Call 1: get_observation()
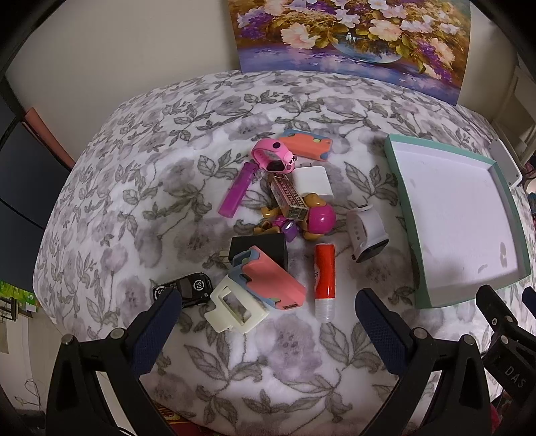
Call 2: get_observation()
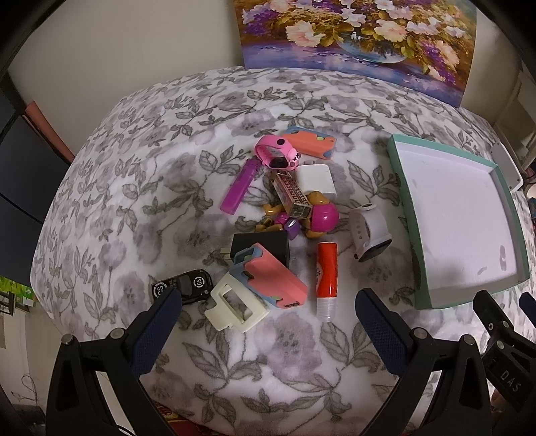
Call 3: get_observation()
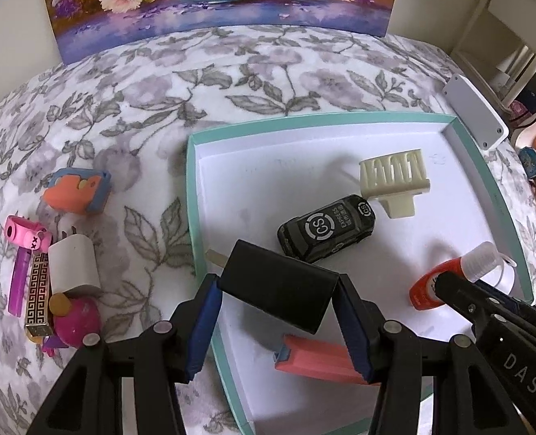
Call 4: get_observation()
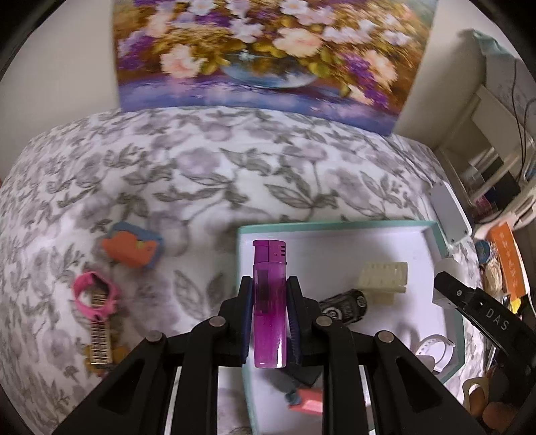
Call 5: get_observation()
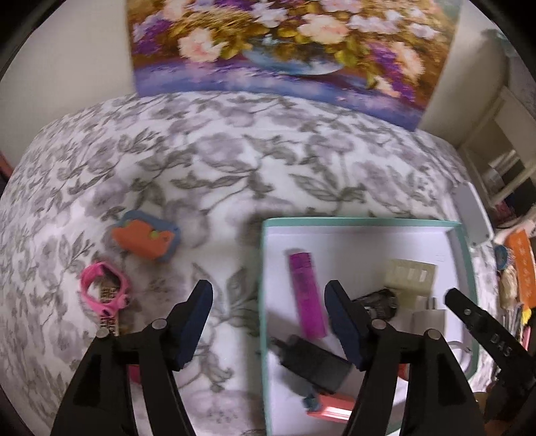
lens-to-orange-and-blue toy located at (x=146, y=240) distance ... 169 mm
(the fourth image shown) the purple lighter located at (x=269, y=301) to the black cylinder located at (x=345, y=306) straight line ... 96 mm
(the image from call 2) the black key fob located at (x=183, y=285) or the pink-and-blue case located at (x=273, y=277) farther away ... the black key fob
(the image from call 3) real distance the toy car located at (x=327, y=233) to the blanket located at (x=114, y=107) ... 259 mm
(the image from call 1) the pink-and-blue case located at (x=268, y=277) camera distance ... 158 mm
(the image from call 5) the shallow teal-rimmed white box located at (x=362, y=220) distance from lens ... 189 mm
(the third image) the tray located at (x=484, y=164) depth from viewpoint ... 193 mm
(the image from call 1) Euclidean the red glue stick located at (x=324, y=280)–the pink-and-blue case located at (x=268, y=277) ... 56 mm
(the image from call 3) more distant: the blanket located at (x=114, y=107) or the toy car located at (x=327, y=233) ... the blanket
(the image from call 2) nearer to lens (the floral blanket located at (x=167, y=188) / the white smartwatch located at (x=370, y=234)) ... the white smartwatch
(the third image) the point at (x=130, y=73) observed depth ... 251 mm
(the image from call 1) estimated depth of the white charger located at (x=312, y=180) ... 218 mm
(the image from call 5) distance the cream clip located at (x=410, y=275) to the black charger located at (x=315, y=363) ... 117 mm
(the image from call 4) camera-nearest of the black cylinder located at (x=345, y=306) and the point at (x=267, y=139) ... the black cylinder located at (x=345, y=306)
